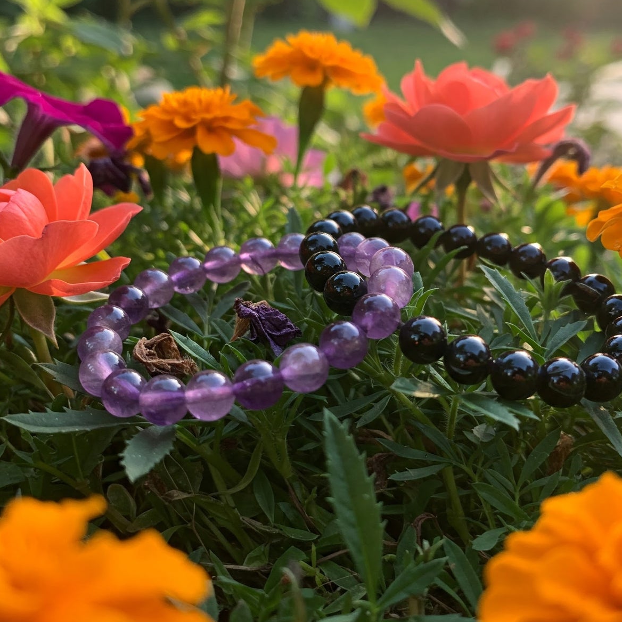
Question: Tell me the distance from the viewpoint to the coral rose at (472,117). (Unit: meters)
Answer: 0.233 m

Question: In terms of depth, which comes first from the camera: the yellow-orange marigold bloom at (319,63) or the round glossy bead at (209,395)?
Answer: the round glossy bead

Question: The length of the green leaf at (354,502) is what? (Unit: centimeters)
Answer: 2.9 cm

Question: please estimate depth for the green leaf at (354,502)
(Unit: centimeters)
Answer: 15.7 cm

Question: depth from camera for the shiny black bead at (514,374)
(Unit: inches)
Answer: 6.8 in

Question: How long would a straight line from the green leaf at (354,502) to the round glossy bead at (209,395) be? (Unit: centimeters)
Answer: 2.9 cm

